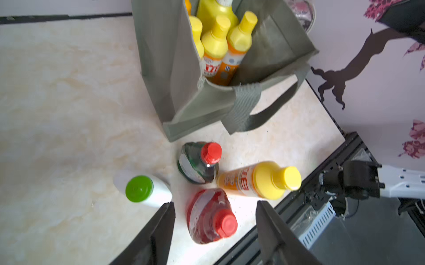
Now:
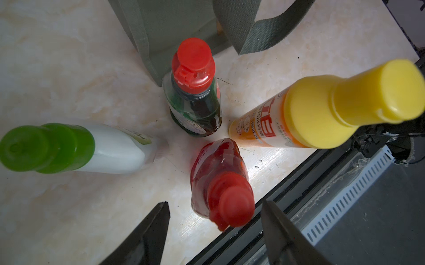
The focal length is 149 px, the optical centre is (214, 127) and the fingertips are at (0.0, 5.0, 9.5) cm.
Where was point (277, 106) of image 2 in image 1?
[250, 173]
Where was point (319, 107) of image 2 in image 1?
[267, 179]
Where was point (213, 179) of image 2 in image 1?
[216, 213]
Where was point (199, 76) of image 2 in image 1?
[215, 159]
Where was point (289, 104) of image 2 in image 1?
[255, 175]
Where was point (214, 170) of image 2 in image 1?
[215, 208]
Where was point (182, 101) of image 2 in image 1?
[198, 163]
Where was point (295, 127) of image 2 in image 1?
[258, 187]
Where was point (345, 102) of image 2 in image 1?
[275, 179]
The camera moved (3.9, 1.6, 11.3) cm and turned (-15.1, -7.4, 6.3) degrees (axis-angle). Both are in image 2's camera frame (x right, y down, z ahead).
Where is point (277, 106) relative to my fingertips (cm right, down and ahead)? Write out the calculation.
In image 1: (250, 173)
Lens distortion: small, but non-square pixels can throw off triangulation
Estimated depth ≈ 12.5 cm
Right of the camera = (x - centre x) * depth / focal length = (277 - 214) * 12.5 / 149 = 5.3 cm
Down from the camera = (y - centre y) * depth / focal length = (106 - 127) * 12.5 / 149 = -1.8 cm
Offset = (right, down, depth) - fingertips = (5.3, -1.8, 12.5) - (0.0, 5.0, 9.5) = (5.3, -6.8, 3.0) cm
If I closed now, would that point be between the fingertips? no
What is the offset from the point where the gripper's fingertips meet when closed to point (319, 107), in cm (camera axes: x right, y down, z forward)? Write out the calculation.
In image 1: (267, 179)
Lens distortion: small
With the camera's turn undone = (267, 179) rotated by (15.1, 7.4, -6.3) degrees = (290, 132)
Disparity in x = 290 - 319 = -29 px
Pixels from centre = 290 - 214 = 76 px
Depth = (focal length * move right - pixels from centre * move ahead) / disparity = (149 * 3.9 - 76 * 11.3) / (-29) = (581.1 - 858.8) / (-29) = -277.7 / (-29) = 9.6 cm
Right of the camera = (x - centre x) * depth / focal length = (319 - 214) * 9.6 / 149 = 6.8 cm
Down from the camera = (y - centre y) * depth / focal length = (107 - 127) * 9.6 / 149 = -1.3 cm
Offset = (right, down, depth) - fingertips = (6.8, -1.3, 9.6) - (0.0, 5.0, 9.5) = (6.8, -6.3, 0.1) cm
If I closed now, would that point be between the fingertips? no
